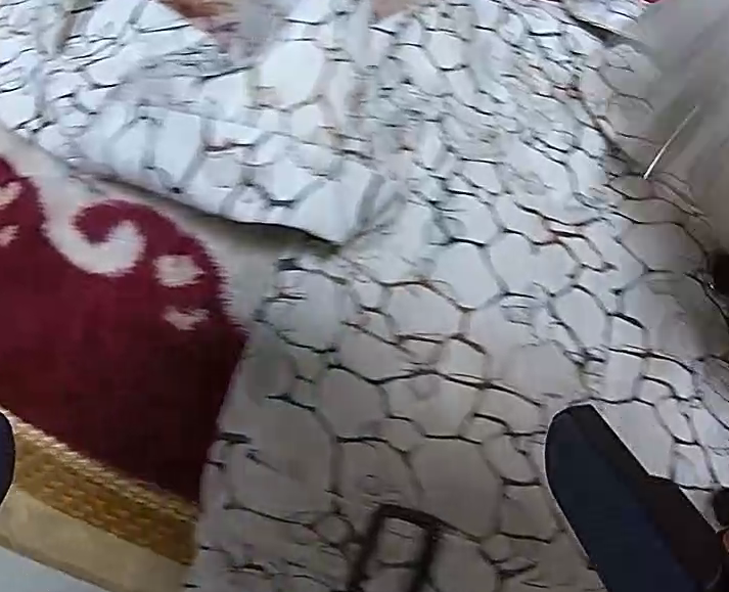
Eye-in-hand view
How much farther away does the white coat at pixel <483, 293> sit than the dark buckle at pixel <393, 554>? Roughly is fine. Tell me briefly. About 0.06 metres.
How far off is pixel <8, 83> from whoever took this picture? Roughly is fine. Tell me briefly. 0.31 metres from the camera.
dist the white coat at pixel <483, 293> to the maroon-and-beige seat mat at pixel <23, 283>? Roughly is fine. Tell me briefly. 0.21 metres
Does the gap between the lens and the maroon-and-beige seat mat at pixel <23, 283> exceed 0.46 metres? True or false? false
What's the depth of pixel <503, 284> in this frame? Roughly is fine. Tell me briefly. 0.28 metres or so.
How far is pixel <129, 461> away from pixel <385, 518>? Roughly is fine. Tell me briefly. ~0.11 metres
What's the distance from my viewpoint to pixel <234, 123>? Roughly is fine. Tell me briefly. Somewhere near 0.24 metres.
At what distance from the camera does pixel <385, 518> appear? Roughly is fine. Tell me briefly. Somewhere near 0.22 metres.
